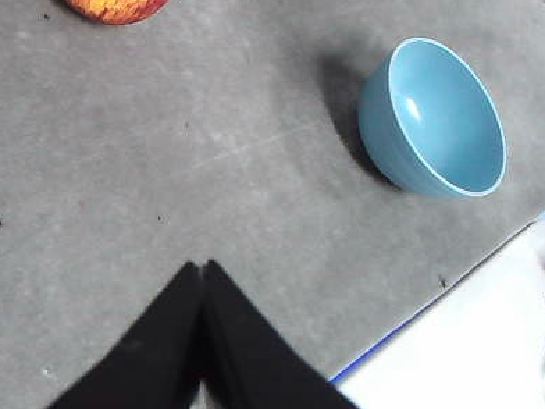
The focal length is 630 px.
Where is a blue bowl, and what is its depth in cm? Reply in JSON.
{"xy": [431, 132], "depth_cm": 50.6}
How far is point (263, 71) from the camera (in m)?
0.445
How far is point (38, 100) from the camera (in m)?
0.338
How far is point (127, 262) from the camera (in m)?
0.331
